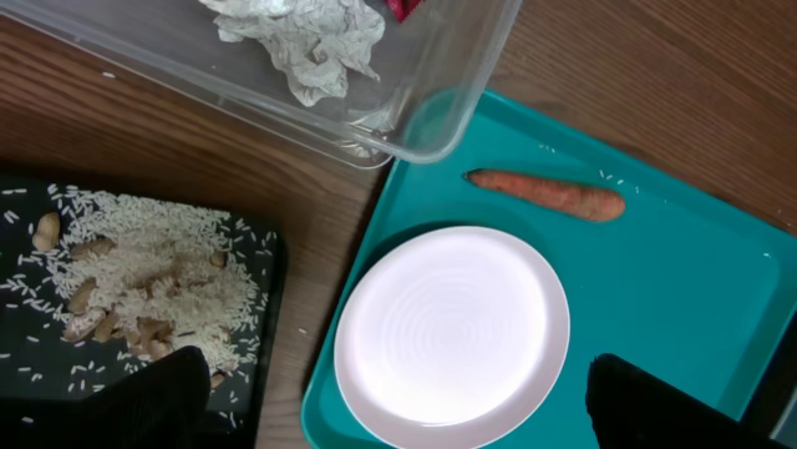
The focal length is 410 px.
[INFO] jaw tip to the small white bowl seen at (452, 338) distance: 24 centimetres
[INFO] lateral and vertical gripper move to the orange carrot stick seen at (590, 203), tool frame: right 14 centimetres / down 4 centimetres
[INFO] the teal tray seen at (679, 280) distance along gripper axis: 23 centimetres
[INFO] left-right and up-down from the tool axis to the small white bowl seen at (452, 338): right 4 centimetres / down 15 centimetres
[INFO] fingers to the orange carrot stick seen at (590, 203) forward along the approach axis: 21 centimetres
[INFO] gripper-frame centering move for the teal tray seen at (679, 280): right 25 centimetres / down 13 centimetres
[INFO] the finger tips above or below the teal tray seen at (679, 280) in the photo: below
